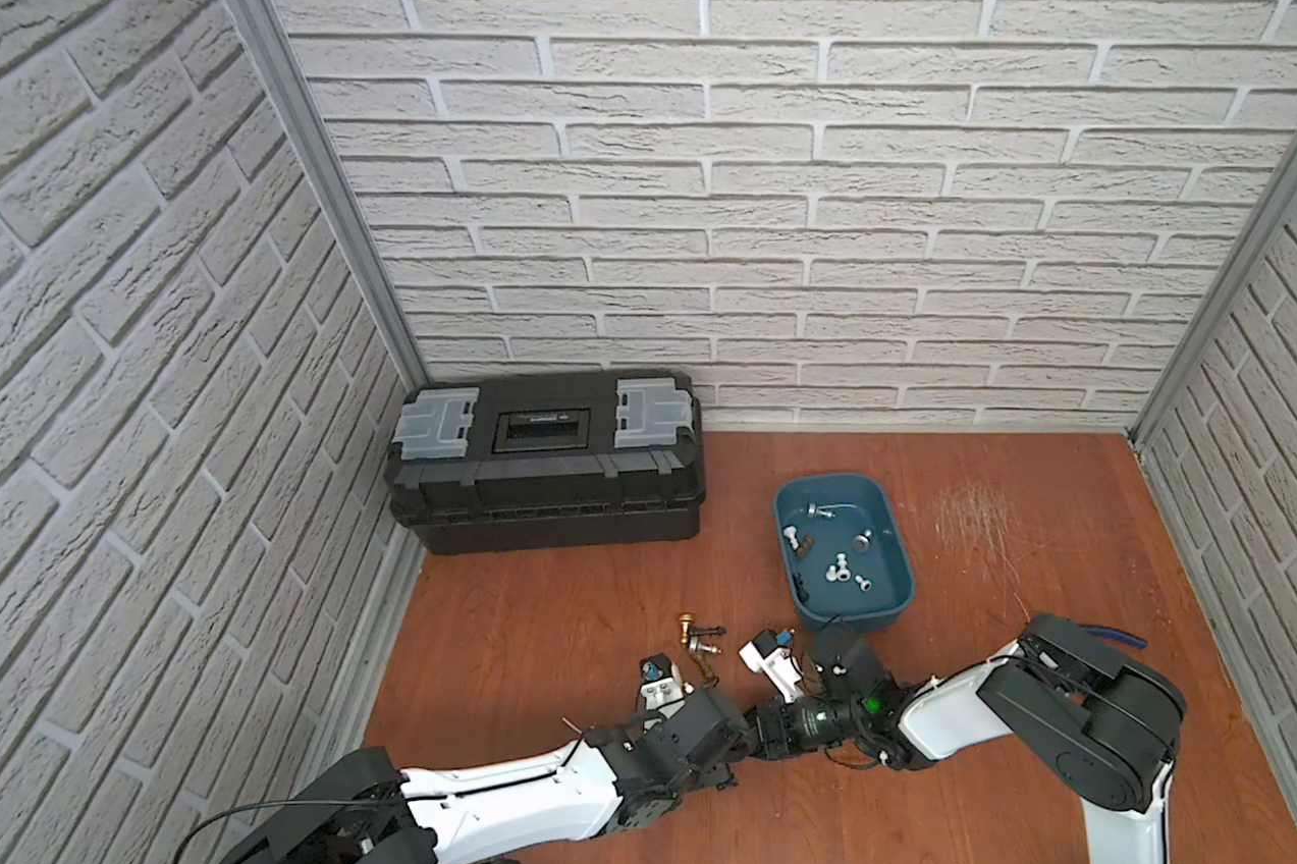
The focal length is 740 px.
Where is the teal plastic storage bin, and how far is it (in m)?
(850, 562), 1.057 m
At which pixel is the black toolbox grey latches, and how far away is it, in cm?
(493, 461), 94.8 cm
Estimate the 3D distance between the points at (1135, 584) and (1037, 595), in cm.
14.4
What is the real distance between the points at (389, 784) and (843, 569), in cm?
67.9
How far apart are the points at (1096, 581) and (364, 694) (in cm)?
100.6
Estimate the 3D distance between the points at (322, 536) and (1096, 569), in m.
1.056
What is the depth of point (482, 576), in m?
1.044
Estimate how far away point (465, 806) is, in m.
0.486
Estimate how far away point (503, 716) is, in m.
0.923
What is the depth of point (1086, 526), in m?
1.107
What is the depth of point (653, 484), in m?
0.956
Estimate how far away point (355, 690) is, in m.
0.988
